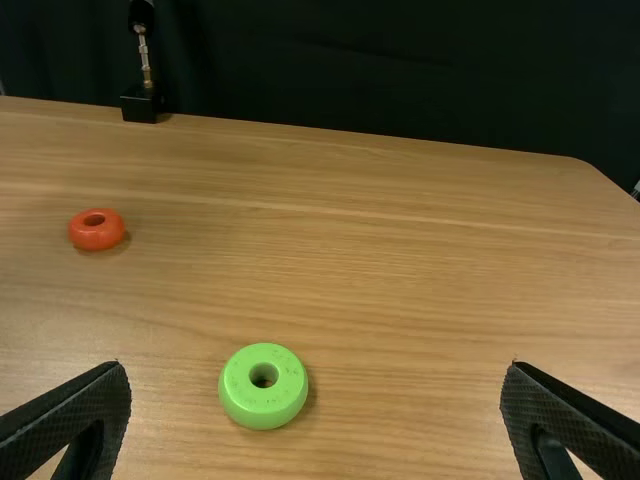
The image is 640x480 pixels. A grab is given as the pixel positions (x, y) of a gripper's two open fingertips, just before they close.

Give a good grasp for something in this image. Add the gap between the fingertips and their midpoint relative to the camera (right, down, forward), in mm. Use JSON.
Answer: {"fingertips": [[57, 244], [138, 227]], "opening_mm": 64, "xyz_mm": [-186, -5, 336]}

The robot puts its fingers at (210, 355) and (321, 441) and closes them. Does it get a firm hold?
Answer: Yes

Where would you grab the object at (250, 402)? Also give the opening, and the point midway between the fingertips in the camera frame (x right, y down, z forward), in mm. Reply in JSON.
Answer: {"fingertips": [[201, 391], [323, 394]], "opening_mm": 74, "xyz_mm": [-31, 93, 237]}

